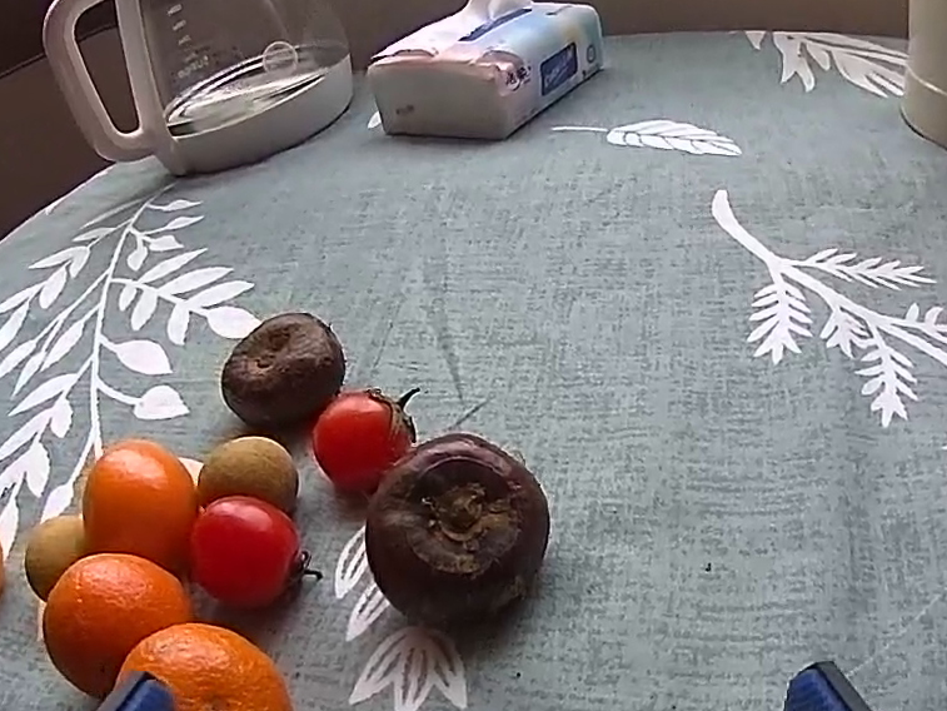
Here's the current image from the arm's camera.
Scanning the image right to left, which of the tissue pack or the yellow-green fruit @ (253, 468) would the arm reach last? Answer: The yellow-green fruit.
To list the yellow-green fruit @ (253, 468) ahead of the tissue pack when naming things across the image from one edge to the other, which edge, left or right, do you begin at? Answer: Left.
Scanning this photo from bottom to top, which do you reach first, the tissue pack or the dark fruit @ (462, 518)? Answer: The dark fruit.
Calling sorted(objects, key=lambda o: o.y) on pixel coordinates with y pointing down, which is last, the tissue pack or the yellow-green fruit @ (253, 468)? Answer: The yellow-green fruit.
